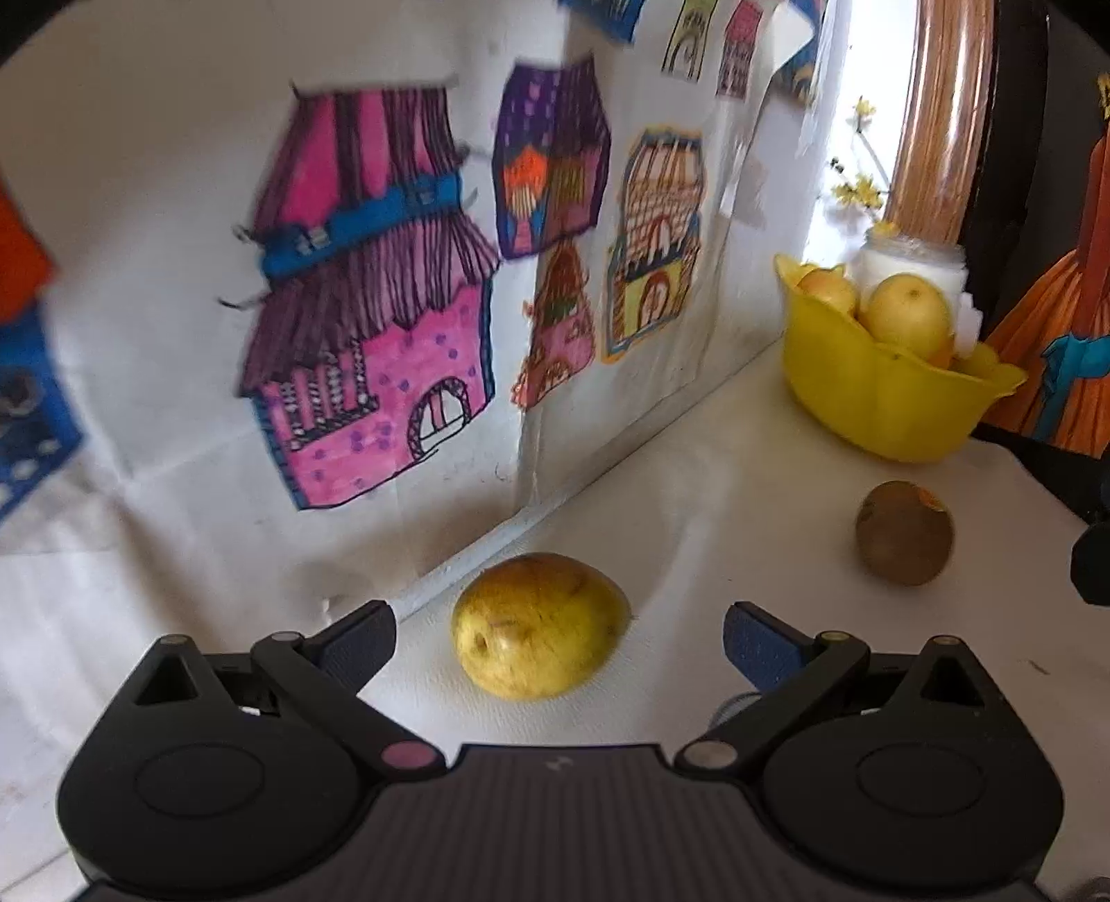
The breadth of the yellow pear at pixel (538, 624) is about 2.2 inches.
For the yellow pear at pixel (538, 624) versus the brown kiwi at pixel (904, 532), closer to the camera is the yellow pear.
